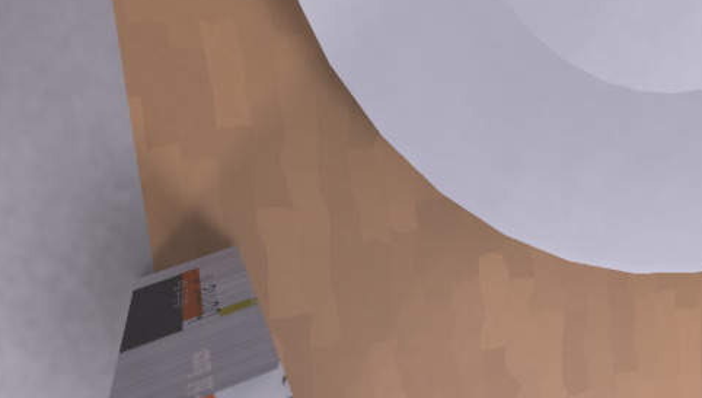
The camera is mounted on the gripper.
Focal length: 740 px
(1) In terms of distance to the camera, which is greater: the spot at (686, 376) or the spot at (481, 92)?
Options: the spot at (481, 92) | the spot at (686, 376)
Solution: the spot at (686, 376)
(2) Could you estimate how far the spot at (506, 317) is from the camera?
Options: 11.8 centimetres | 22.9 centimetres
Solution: 22.9 centimetres
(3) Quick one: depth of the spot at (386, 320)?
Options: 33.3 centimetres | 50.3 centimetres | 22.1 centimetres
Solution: 22.1 centimetres
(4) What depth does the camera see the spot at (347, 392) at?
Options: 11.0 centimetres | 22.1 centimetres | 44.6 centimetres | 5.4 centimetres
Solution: 22.1 centimetres
